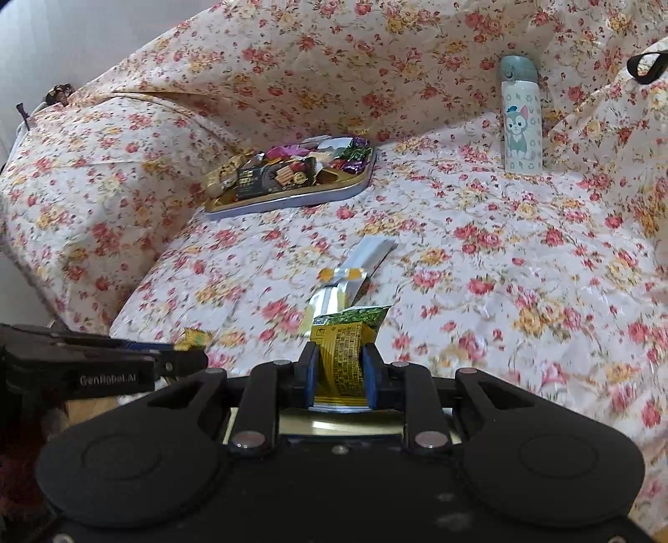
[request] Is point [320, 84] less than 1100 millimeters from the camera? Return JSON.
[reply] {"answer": true}
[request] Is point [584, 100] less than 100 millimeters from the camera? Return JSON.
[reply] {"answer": false}
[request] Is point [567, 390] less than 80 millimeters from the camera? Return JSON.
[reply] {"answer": false}
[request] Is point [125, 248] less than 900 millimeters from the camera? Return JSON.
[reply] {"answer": true}
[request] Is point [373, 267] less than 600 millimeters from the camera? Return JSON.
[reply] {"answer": true}
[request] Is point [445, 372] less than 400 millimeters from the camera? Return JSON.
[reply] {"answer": true}
